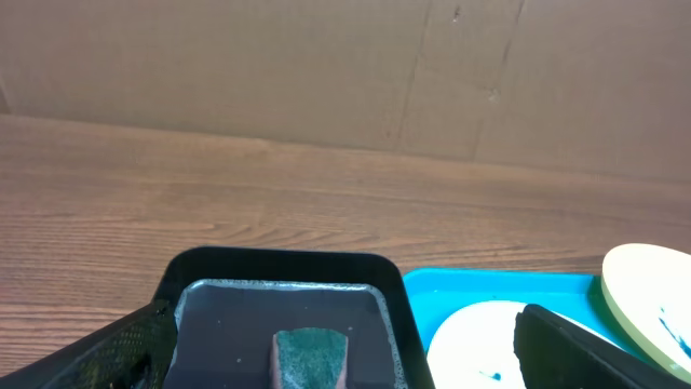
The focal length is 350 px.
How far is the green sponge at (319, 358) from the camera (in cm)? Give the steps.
Actual span ≈ 4.6 cm
Edge pixels: (275, 358), (346, 358)
Span in pixels = 346 - 275 = 71 px
Depth = focal length × actual span / span in pixels = 350 × 4.6 / 71 = 22.7 cm
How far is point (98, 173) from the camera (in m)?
0.436
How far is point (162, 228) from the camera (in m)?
0.364
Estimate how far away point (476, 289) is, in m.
0.341
